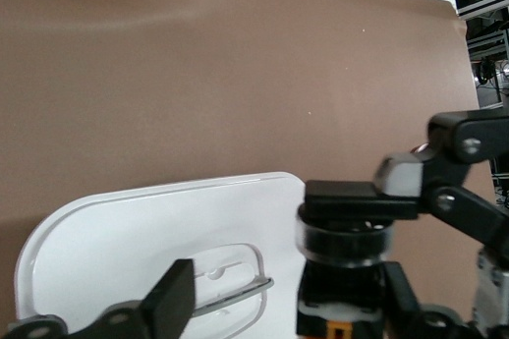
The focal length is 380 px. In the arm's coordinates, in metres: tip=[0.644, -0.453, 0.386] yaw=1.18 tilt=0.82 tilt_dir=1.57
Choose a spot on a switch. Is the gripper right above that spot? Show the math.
Switch: at (344, 291)
Spot straight below the gripper: (285, 286)
Offset right in the image ~ 0.006 m
Offset up in the image ~ 0.000 m
Image right, in the arm's axes = (cos(yaw), sin(yaw)) = (cos(1.18), sin(1.18)) = (0.381, 0.925)
Image up, in the arm's axes = (-sin(yaw), cos(yaw)) = (-0.925, 0.381)
Move = offset right * image right + offset up * image up = 0.006 * (0.381, 0.925) + 0.000 * (-0.925, 0.381) = (0.002, 0.006) m
New position = tip + move = (0.644, -0.453) + (0.002, 0.006) = (0.646, -0.447) m
Distance to move = sqrt(0.002**2 + 0.006**2) = 0.006 m
Lined up (within 0.02 m)? 0.006 < 0.02, so yes
